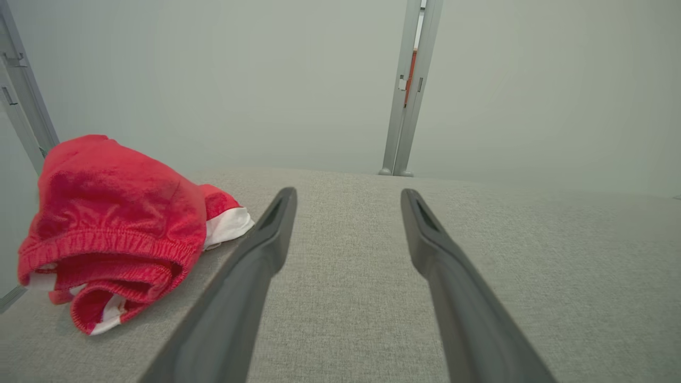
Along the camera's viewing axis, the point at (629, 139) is seventy-one centimetres out.
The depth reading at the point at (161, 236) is twenty-one centimetres.
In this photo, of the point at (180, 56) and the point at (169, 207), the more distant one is the point at (180, 56).
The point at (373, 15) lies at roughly sixty centimetres from the camera.
